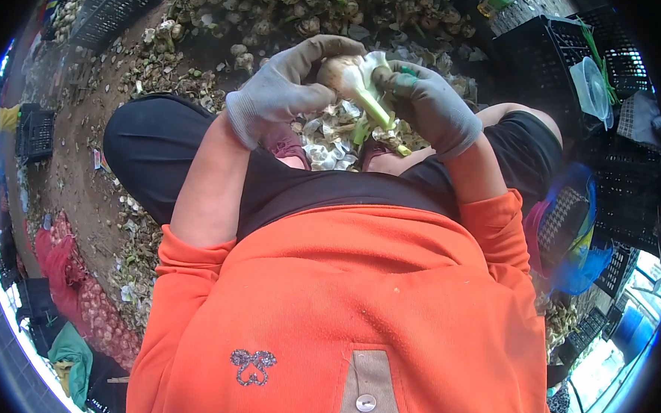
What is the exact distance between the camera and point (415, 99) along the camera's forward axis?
214 mm

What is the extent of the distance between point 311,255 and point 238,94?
16.3 cm

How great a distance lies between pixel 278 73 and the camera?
7.36 inches

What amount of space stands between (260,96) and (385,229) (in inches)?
6.41

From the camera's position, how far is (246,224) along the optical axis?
27.5cm

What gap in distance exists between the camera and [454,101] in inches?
7.76

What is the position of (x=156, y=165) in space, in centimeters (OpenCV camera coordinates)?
(-20.6, -5.1, 21.6)

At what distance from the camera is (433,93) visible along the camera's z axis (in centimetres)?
19.6

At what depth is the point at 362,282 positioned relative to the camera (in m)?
0.142

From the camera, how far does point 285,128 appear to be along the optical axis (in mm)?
539

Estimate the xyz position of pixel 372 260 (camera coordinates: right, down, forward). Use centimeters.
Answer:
(3.1, 4.0, 16.6)

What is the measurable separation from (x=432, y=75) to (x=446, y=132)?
70 mm

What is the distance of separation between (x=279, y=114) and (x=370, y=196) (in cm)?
12.1

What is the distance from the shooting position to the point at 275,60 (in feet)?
0.617

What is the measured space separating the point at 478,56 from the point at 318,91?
0.689 m

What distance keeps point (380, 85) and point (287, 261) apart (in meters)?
0.202

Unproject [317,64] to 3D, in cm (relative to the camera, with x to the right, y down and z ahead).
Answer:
(-1.3, -15.2, 21.4)

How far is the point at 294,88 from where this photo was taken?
0.623ft
